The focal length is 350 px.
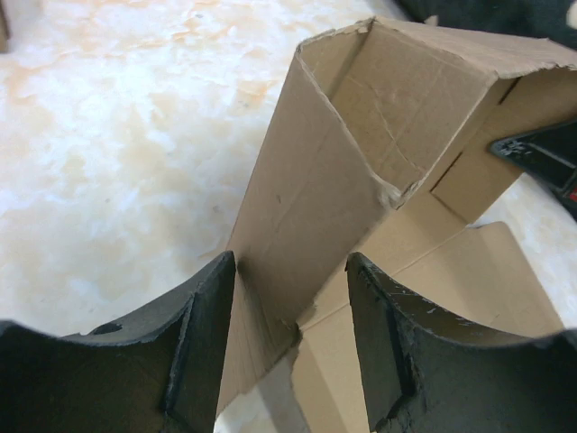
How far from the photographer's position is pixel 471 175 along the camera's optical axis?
364 mm

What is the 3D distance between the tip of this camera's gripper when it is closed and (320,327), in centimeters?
14.5

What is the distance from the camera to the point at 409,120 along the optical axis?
0.144m

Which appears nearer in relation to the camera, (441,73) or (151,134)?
(441,73)

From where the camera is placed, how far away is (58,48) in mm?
293

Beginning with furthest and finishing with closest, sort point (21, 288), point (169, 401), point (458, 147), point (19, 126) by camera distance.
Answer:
point (458, 147)
point (19, 126)
point (21, 288)
point (169, 401)

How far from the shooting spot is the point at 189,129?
0.315 m

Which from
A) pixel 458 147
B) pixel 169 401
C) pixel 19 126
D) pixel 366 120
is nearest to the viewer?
pixel 169 401

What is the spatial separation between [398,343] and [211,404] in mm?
63

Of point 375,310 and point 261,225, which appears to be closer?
point 375,310

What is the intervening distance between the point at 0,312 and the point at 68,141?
0.128 metres

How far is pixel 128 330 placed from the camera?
0.232ft

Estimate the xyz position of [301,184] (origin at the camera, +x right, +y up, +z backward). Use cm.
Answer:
(0.3, 1.1, -12.1)

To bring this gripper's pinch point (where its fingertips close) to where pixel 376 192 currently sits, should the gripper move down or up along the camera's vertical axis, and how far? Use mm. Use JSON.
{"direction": "up", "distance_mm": 26}

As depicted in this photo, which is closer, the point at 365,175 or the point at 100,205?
the point at 365,175

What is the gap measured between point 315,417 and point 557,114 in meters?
0.323

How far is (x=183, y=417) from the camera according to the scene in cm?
8.0

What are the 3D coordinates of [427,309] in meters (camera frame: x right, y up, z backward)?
(0.033, -0.023, -0.087)

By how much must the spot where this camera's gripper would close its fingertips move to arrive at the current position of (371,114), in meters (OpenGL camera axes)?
(0.034, 0.065, -0.006)

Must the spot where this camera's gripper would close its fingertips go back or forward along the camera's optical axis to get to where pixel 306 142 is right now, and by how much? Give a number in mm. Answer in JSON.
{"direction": "back", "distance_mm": 34}

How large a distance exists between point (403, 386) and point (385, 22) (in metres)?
0.138

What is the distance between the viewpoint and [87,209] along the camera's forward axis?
252mm

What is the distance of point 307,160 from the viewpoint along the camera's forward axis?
0.116 metres

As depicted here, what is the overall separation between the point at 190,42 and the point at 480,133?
30.3cm

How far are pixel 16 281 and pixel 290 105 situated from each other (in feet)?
0.698

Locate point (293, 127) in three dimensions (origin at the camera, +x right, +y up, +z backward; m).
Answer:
(0.000, 0.031, -0.121)

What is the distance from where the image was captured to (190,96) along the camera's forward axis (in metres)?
0.329
